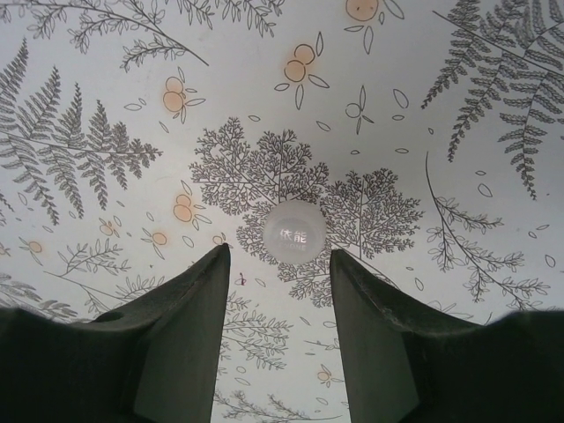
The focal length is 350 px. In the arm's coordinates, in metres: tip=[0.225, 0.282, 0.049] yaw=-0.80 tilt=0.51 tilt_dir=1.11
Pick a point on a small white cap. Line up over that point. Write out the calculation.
Small white cap: pixel (294, 233)
Going straight down, the gripper lands at: (289, 230)
Gap right in the picture: about 0.004 m
Gap up in the picture: about -0.001 m
Picture right, in the arm's axes = (cos(yaw), sin(yaw)) = (cos(-0.80), sin(-0.80)) = (0.697, -0.717)
Picture up, in the arm's axes = (-sin(yaw), cos(yaw)) = (0.717, 0.697)
Move = gap right * picture right + gap up * picture up = 0.004 * (0.697, -0.717) + (-0.001) * (0.717, 0.697) = (0.002, -0.004) m
Target = tip + move = (0.225, 0.282) + (0.002, -0.004) = (0.227, 0.278) m
Distance to move = sqrt(0.002^2 + (-0.004)^2) = 0.004 m
Lined up to begin with (within 0.02 m)? 0.004 < 0.02, so yes
